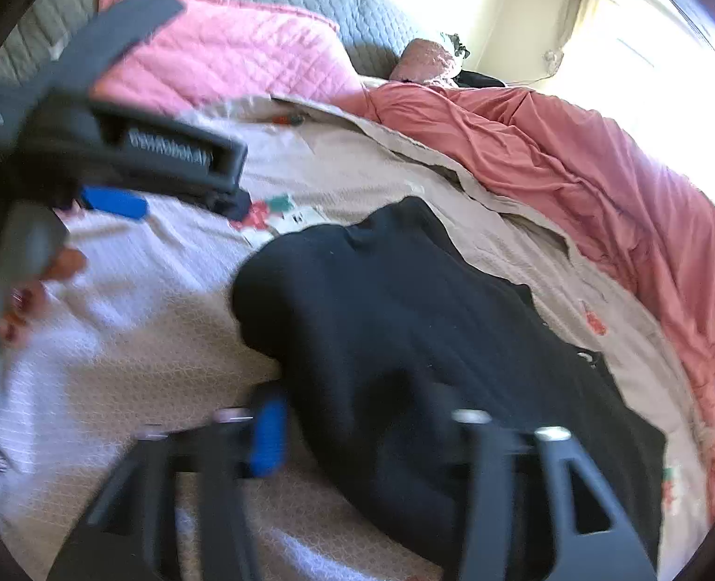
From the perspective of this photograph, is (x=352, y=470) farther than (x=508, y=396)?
No

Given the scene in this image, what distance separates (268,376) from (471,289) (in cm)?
14.4

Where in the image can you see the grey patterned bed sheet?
(135, 356)

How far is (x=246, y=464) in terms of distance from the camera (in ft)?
0.203

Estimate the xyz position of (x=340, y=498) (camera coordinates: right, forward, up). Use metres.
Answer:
(-0.007, 0.096, -0.086)

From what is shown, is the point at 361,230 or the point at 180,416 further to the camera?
the point at 361,230

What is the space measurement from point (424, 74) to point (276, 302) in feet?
3.627

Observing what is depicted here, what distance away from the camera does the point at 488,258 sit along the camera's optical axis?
29.2 centimetres

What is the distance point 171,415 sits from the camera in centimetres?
9.7

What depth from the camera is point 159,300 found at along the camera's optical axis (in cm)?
13.7

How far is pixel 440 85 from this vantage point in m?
0.874

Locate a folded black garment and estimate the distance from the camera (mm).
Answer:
(425,337), 143 mm

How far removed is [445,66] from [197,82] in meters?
0.894

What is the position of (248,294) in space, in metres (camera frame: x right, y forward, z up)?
(-0.046, 0.116, -0.002)

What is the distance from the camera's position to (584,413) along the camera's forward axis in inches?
5.81

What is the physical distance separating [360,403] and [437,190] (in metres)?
0.373

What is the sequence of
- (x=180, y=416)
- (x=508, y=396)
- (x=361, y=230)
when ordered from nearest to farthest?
1. (x=180, y=416)
2. (x=508, y=396)
3. (x=361, y=230)

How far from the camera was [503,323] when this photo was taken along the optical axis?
0.179 metres

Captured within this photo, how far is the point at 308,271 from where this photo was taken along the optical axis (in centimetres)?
13.0
